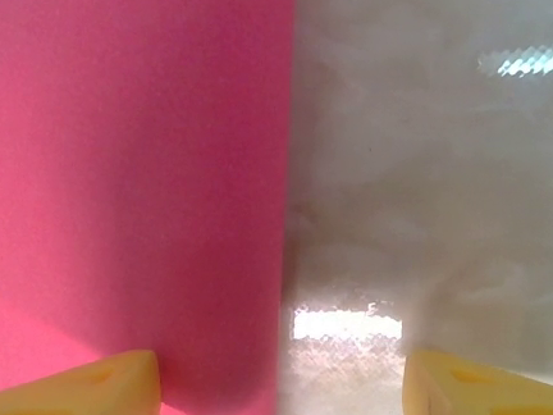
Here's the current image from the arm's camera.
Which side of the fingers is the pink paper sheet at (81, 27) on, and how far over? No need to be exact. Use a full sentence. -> The horizontal offset in the image from the tool tip to the pink paper sheet at (81, 27) is 3 cm to the left.
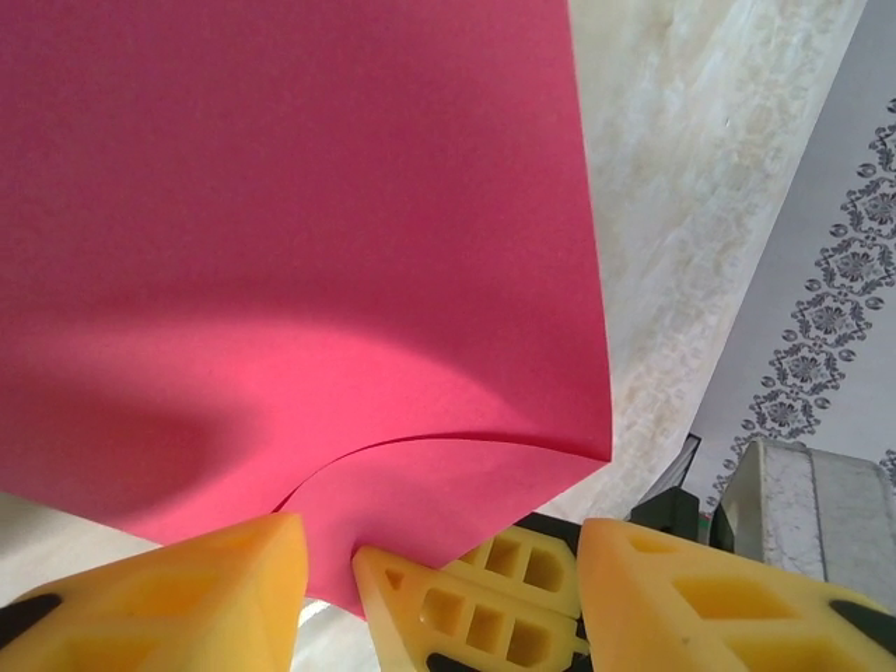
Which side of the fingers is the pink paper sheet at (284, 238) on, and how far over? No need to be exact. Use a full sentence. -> The horizontal offset in the image from the tool tip to the pink paper sheet at (284, 238) is 3 cm to the left.
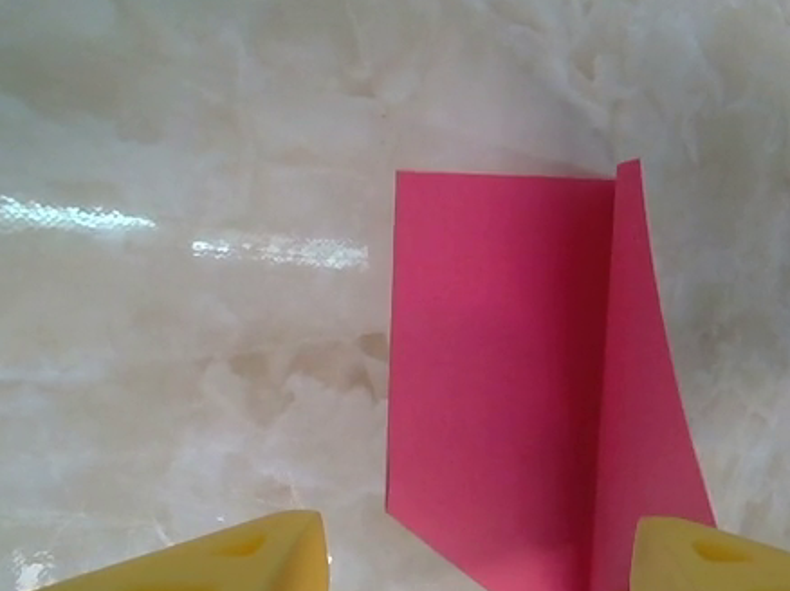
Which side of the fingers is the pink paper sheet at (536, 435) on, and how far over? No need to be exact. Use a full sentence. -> The horizontal offset in the image from the tool tip to the pink paper sheet at (536, 435) is 2 cm to the right.
